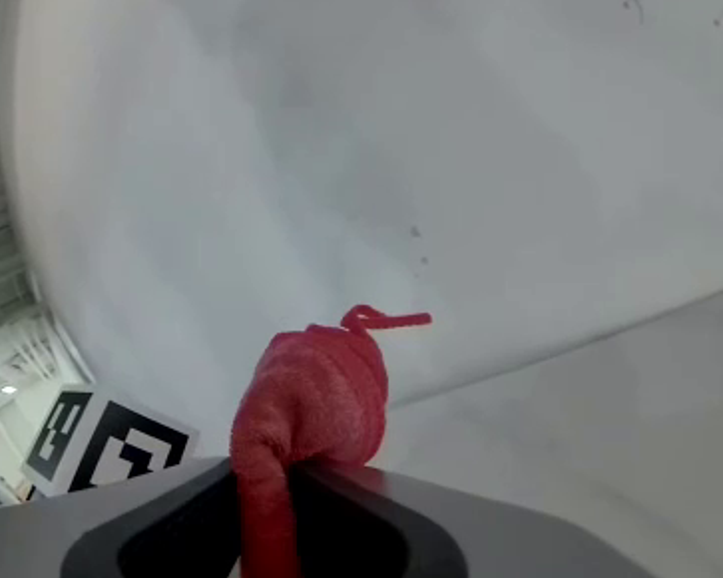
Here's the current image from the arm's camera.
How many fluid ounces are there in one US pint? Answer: 16 US fluid ounces
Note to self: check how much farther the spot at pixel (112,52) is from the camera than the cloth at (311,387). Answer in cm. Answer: 20.5
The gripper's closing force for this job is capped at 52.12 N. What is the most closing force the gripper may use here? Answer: The gripper may use at most 52.12 N of closing force.
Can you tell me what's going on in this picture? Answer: A robot gripper with dark fingertips is holding a bunched-up reddish-pink cloth in front of a pale, smooth surface, with black-and-white square markers at the lower left.
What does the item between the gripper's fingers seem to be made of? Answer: Soft, fuzzy fabric
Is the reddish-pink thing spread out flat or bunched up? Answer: Bunched up
